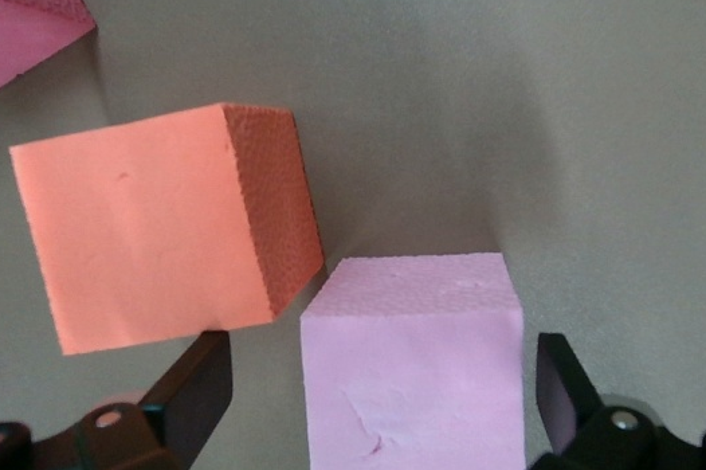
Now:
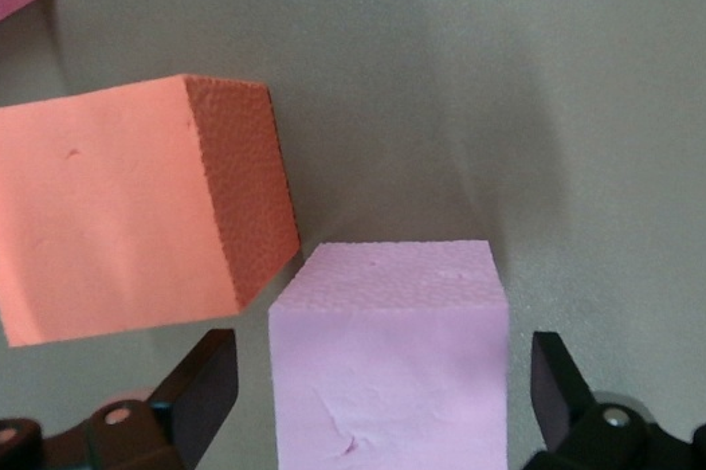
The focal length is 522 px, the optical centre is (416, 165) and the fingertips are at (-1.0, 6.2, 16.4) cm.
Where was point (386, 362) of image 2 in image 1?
[409, 364]
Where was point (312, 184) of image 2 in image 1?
[334, 203]
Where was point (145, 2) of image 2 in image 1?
[180, 37]
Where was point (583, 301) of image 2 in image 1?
[594, 310]
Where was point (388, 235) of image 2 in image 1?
[407, 250]
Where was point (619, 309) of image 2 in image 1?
[629, 317]
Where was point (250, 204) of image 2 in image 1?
[280, 221]
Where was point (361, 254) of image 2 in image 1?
[382, 267]
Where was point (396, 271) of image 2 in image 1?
[416, 282]
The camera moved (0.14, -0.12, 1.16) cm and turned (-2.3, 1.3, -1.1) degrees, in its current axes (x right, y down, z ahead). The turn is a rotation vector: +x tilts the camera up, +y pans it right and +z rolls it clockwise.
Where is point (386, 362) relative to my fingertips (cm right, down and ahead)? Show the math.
Same point in image 1: (409, 364)
Lens distortion: small
Corrected for the turn = (409, 364) rotated by (2.3, -1.3, 1.1) degrees = (394, 340)
Parallax in y = 340 − 362 = -22 px
Pixels from centre = 340 − 165 = 175 px
Depth = (focal length × move down − pixels from centre × move ahead) ÷ parallax = (522 × (-0.12) − 175 × 1.16) ÷ (-22) = (-62.64 − 203) ÷ (-22) = -265.64 ÷ (-22) = 12.1 cm
Right of the camera = (x − centre x) × depth ÷ focal length = (386 − 416) × 12.1 ÷ 522 = -0.7 cm
Down from the camera = (y − centre y) × depth ÷ focal length = (362 − 165) × 12.1 ÷ 522 = 4.6 cm
Offset = (right, down, depth) − fingertips = (-0.7, 4.6, 12.1) − (-1.0, 6.2, 16.4) = (0.3, -1.6, -4.3) cm
Between the fingers? no
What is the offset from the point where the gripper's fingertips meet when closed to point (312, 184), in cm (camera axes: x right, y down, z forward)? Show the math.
Same point in image 1: (334, 203)
Lens distortion: small
Corrected for the turn = (334, 203) rotated by (2.3, -1.3, 1.1) degrees = (321, 180)
Parallax in x = 321 − 312 = 9 px, too small to triangulate
Estimated depth ≈ 18.4 cm
Right of the camera = (x − centre x) × depth ÷ focal length = (312 − 416) × 18.4 ÷ 522 = -3.7 cm
Down from the camera = (y − centre y) × depth ÷ focal length = (184 − 165) × 18.4 ÷ 522 = 0.7 cm
Offset = (right, down, depth) − fingertips = (-3.7, 0.7, 18.4) − (-1.0, 6.2, 16.4) = (-2.7, -5.5, 2.0) cm
Between the fingers? no
